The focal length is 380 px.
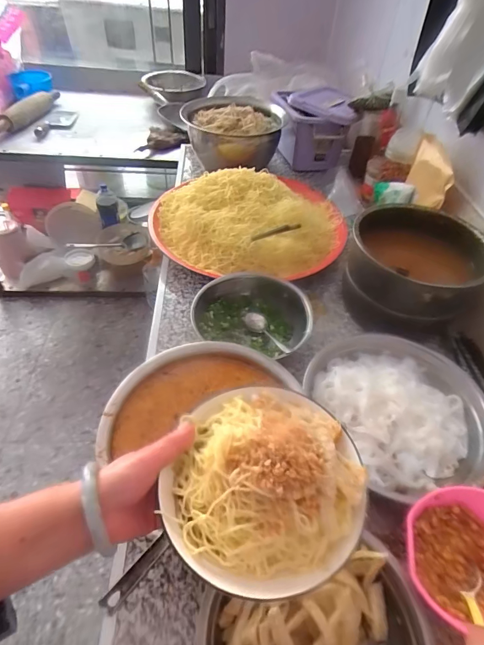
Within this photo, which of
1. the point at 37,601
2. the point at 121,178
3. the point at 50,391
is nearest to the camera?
the point at 37,601

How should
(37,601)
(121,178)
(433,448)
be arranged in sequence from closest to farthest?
(433,448) → (37,601) → (121,178)

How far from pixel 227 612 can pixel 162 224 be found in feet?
2.379

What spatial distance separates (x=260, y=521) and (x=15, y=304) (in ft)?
5.924

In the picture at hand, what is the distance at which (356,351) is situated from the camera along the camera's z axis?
621 millimetres

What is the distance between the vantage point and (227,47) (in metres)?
1.749

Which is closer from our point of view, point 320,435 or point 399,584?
point 320,435

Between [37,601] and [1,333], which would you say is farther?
[1,333]

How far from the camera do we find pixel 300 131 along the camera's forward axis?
1053 millimetres

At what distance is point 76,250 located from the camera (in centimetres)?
179.3

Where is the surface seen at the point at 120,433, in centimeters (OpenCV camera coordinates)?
(-15.2, 13.9, 47.6)

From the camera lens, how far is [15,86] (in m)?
1.493

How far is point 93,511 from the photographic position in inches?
11.65

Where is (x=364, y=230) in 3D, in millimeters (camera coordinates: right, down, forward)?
(240, -180, 733)

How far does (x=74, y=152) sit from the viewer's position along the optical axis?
138.8cm

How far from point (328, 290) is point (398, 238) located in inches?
6.56

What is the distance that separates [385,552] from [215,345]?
32.6cm

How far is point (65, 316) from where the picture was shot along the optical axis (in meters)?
1.706

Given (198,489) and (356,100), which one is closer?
(198,489)

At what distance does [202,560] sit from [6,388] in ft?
4.688

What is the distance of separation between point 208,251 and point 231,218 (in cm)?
8.5

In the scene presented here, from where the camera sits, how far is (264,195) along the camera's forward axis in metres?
0.821

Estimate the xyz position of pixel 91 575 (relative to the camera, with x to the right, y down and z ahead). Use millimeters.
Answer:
(-412, 693, 1045)
